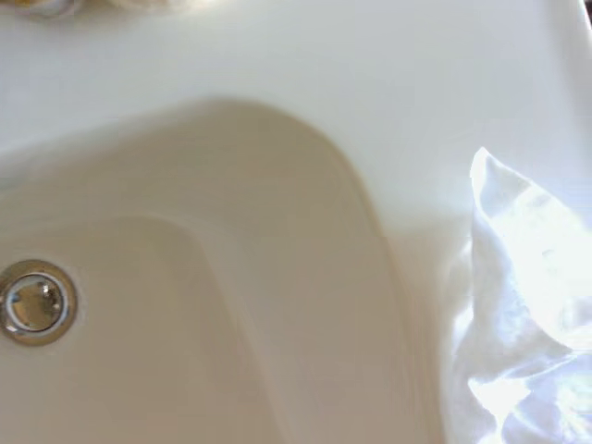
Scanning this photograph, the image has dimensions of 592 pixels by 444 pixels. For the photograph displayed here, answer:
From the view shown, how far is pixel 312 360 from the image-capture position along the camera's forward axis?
287 mm

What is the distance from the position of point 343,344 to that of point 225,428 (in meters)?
0.07

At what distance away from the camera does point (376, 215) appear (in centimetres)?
28.9

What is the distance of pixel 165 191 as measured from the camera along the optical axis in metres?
0.27

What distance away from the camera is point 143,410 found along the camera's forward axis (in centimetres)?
27.0

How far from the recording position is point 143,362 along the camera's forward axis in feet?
0.89

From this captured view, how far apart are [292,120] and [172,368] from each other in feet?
0.45

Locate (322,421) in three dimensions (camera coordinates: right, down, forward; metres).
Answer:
(0.010, 0.101, 0.286)

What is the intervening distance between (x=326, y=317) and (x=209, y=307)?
6.0 cm

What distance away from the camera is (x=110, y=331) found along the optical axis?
269 millimetres

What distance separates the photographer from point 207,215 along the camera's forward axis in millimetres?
275

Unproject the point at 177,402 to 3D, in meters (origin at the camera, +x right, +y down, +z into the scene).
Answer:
(-0.062, 0.087, 0.272)

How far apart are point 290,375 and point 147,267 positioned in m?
0.09

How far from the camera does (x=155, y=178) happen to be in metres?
0.27

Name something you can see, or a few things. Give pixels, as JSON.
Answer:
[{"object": "drain", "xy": [36, 302]}]
